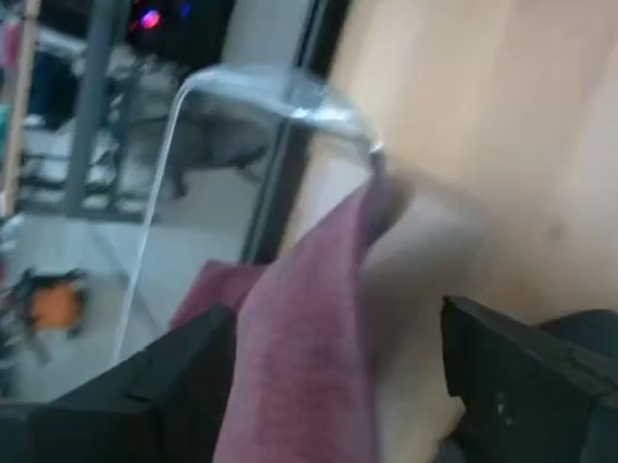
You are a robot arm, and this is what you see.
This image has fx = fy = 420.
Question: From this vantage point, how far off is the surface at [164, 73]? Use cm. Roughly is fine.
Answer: Somewhere near 244 centimeters.

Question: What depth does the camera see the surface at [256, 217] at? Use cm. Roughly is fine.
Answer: That's 30 centimeters.

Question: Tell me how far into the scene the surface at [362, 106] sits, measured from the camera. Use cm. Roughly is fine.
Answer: It's roughly 26 centimeters from the lens.

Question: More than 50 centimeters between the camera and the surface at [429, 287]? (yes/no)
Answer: No.

